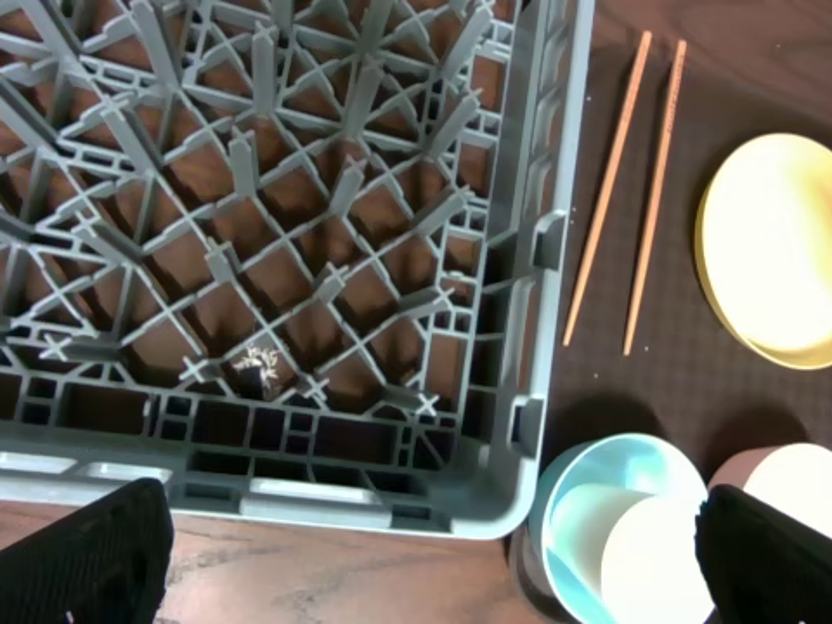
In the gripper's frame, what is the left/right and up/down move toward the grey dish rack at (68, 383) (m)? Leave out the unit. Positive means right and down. [-0.194, 0.091]
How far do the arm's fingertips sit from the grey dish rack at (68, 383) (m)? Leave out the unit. 0.278
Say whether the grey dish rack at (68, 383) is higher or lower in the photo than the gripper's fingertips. higher
